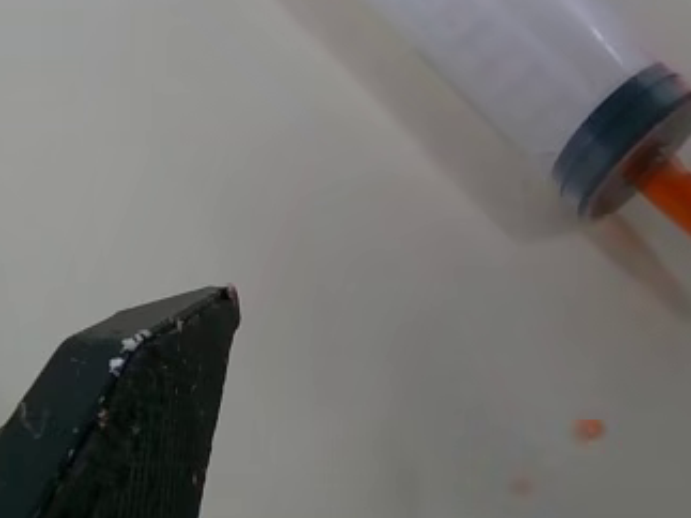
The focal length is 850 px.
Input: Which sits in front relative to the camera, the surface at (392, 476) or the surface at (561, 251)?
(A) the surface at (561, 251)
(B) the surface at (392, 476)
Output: B
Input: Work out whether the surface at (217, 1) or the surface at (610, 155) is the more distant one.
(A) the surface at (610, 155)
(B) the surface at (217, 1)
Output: B
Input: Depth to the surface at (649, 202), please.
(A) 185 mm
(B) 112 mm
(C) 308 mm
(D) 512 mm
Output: A
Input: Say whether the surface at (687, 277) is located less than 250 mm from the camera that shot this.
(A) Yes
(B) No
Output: A
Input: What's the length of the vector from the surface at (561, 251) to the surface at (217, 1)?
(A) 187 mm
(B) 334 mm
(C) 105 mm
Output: C
